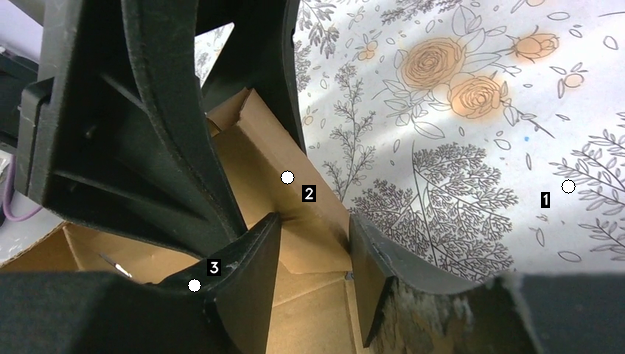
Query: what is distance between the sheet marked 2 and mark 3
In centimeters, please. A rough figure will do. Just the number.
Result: 8
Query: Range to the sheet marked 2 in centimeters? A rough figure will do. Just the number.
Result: 14
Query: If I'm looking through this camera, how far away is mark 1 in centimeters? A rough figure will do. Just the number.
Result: 14
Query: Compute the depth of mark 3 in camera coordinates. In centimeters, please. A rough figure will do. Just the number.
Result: 7
